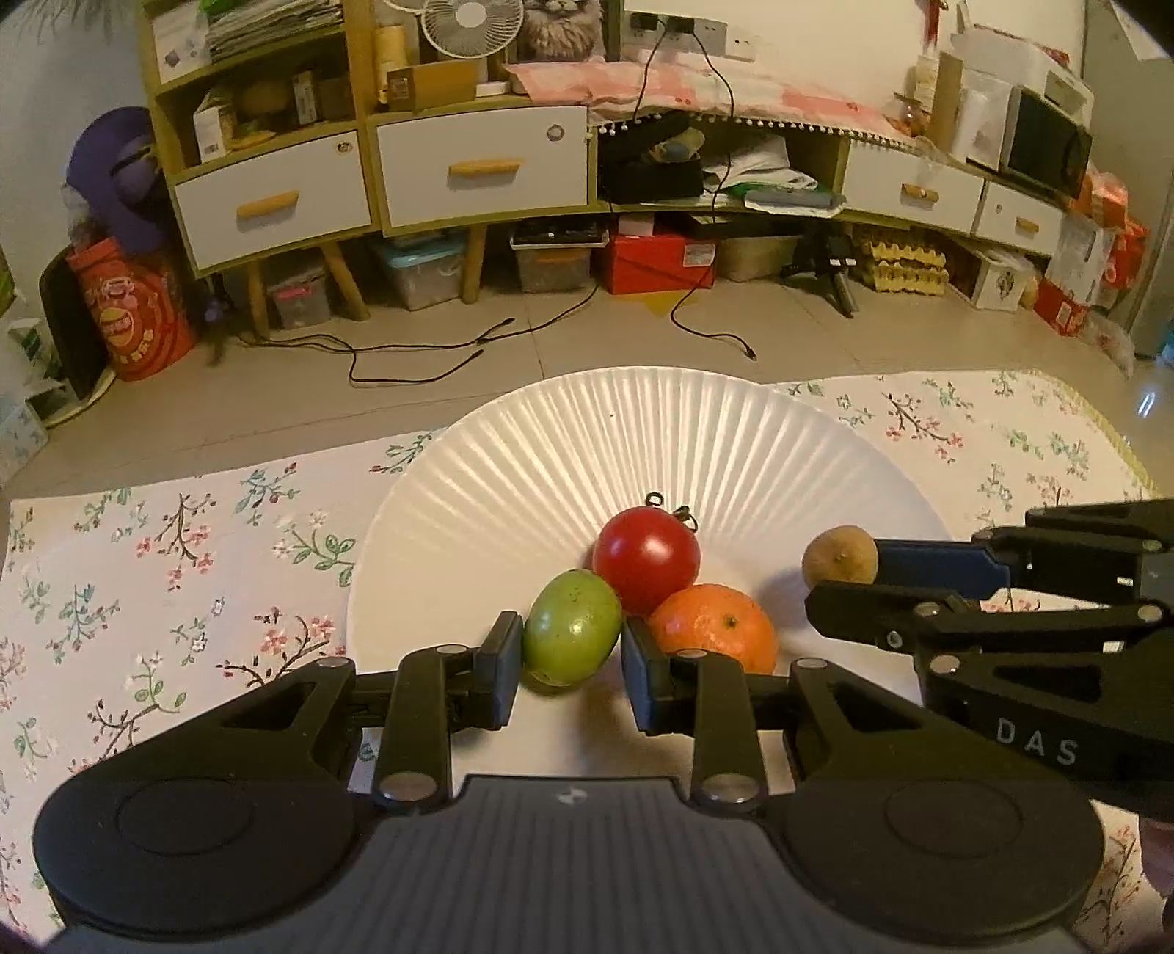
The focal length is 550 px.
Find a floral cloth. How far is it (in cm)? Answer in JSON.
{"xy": [148, 604], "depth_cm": 19.1}
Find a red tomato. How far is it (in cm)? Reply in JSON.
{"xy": [646, 555], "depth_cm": 17.2}
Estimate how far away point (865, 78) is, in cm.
90.2
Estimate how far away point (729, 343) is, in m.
0.92
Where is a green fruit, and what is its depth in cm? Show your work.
Pixel: (572, 627)
Endpoints: (545, 682), (598, 576)
Size in pixels = sqrt((598 - 545)^2 + (682 - 576)^2) = 119 px
Actual size ≈ 3.3 cm
Depth = focal length * actual size / size in pixels = 550 * 3.3 / 119 = 15.3 cm
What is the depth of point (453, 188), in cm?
81.3
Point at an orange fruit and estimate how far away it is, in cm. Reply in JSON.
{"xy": [711, 617], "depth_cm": 14.6}
